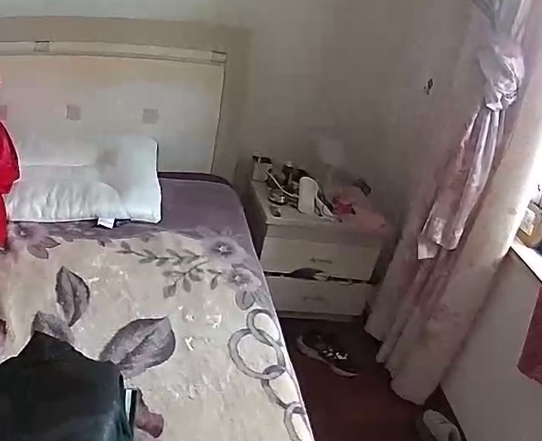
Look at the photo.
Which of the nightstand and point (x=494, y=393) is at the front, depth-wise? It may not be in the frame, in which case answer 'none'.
point (x=494, y=393)
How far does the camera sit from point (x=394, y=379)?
approx. 2.10 m
